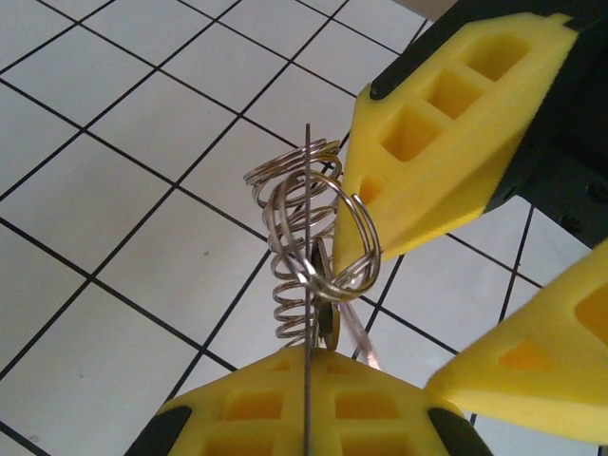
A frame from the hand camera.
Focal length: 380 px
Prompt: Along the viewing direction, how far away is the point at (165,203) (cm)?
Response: About 31.5 centimetres

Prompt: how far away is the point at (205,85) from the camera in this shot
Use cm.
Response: About 37.9 centimetres

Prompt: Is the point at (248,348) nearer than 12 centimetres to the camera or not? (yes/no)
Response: No

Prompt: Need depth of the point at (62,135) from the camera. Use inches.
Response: About 12.8 inches

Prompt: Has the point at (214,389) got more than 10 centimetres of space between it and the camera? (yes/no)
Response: No

